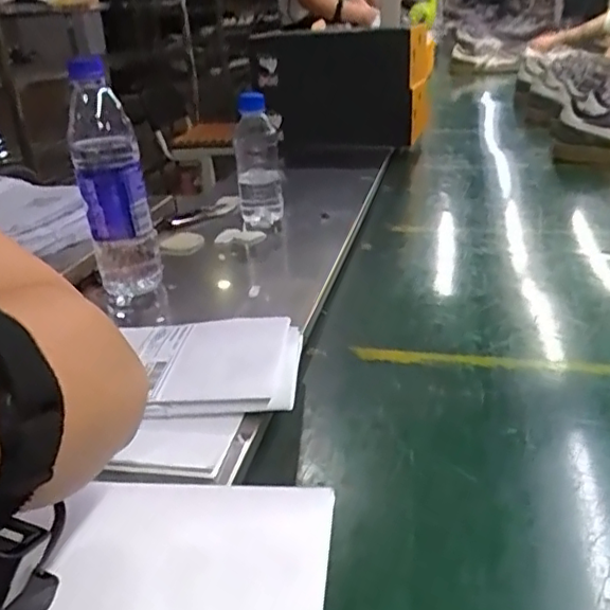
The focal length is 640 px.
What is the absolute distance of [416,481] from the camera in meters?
0.435

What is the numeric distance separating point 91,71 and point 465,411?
0.441 m

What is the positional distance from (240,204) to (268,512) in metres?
0.583

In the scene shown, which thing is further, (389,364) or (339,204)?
(339,204)

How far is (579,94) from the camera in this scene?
4.570 ft

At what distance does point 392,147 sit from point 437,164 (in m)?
0.106

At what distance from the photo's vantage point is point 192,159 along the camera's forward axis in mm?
2749

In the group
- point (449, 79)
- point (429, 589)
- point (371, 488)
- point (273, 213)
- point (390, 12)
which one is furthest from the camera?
point (449, 79)

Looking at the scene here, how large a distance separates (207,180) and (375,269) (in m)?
2.027

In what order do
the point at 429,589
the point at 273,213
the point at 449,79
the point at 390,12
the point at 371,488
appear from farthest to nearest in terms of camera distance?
the point at 449,79 → the point at 390,12 → the point at 273,213 → the point at 371,488 → the point at 429,589

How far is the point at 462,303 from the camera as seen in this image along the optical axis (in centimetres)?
65.5

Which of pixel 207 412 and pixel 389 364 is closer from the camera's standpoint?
pixel 207 412

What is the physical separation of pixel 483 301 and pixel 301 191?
0.374 m

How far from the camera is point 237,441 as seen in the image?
432 mm

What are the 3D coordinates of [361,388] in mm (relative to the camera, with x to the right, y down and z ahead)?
(47, 69, 537)

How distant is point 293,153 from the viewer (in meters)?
1.224

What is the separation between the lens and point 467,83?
238.2 centimetres

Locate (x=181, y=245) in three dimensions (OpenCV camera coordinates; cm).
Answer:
(-15.2, -7.4, 79.4)

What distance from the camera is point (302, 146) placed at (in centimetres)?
119.9

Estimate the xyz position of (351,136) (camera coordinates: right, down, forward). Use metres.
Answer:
(0.086, -0.317, 1.206)

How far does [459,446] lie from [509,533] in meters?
0.085

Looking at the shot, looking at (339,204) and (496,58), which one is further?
(496,58)

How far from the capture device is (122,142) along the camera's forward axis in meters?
0.618
